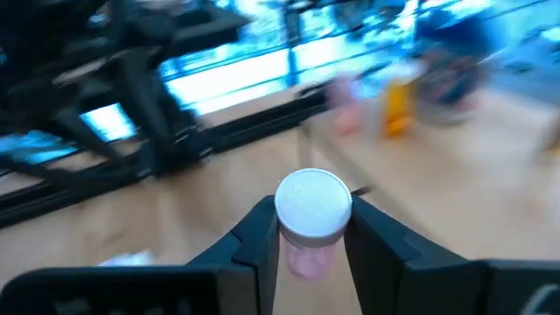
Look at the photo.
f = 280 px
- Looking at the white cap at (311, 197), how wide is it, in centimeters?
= 2.4
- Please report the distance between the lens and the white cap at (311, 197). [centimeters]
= 9.5
